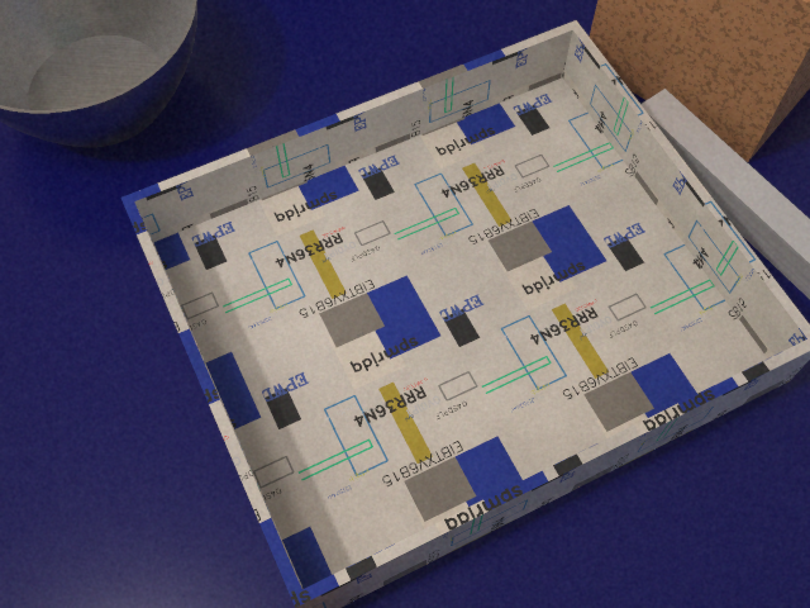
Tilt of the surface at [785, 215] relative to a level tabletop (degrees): 0
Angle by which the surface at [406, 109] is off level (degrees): 90
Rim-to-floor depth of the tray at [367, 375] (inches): 1.0
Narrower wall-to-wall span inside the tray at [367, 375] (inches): 5.4
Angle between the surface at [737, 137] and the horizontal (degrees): 90
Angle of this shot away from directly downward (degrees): 27
